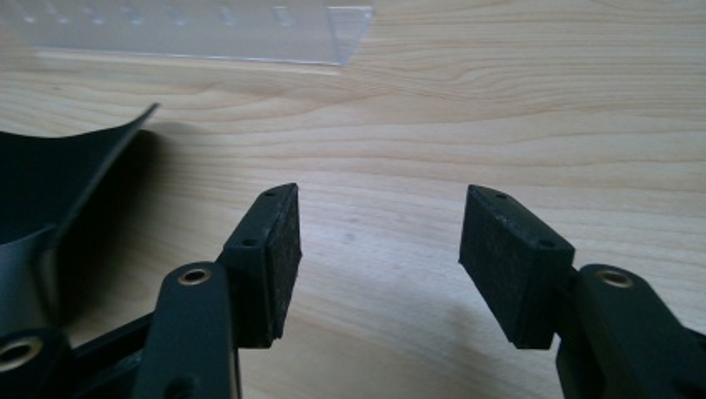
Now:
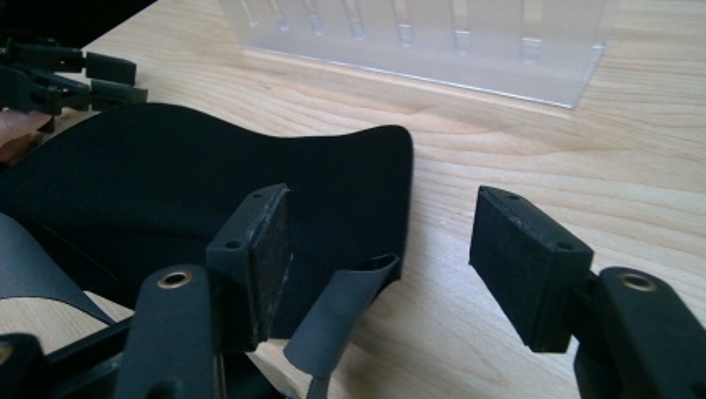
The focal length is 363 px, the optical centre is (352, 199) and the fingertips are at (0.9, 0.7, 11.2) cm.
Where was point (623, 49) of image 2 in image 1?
[390, 8]
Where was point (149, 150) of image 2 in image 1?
out of view
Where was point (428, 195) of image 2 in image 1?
[203, 169]
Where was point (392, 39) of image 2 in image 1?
[165, 18]
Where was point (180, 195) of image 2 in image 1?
out of view
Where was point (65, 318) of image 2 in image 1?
out of view
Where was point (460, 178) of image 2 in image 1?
[233, 147]
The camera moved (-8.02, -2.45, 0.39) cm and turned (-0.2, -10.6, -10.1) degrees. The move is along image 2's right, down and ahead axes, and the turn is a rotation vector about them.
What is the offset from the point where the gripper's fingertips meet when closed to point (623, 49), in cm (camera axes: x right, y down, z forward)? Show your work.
Same point in image 1: (390, 8)
Lens distortion: small
With the camera's turn undone = (390, 8) rotated by (0.2, 10.6, 10.1) degrees = (495, 14)
Shift in x = 495 − 623 = -128 px
Pixels from centre = 495 − 352 = 143 px
Depth = (focal length × move right − pixels from centre × move ahead) / shift = (363 × (-8.02) − 143 × 0.39) / (-128) = (-2911.26 − 55.77) / (-128) = -2967.03 / (-128) = 23.2 cm
Right of the camera ≈ 17.5 cm
Down from the camera ≈ -9.7 cm
Offset = (right, down, depth) − fingertips = (17.5, -9.7, 23.2) − (0.9, 0.7, 11.2) = (16.6, -10.4, 12.0) cm
Between the fingers? no
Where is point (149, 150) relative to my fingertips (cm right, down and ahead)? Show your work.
Same point in image 1: out of view, so can't triangulate
Estimated depth ≈ 24.1 cm
Right of the camera = (x − centre x) × depth / focal length = (149 − 352) × 24.1 / 363 = -13.5 cm
Down from the camera = (y − centre y) × depth / focal length = (150 − 199) × 24.1 / 363 = -3.3 cm
Offset = (right, down, depth) − fingertips = (-13.5, -3.3, 24.1) − (0.9, 0.7, 11.2) = (-14.4, -4.0, 12.9) cm
Between the fingers? no
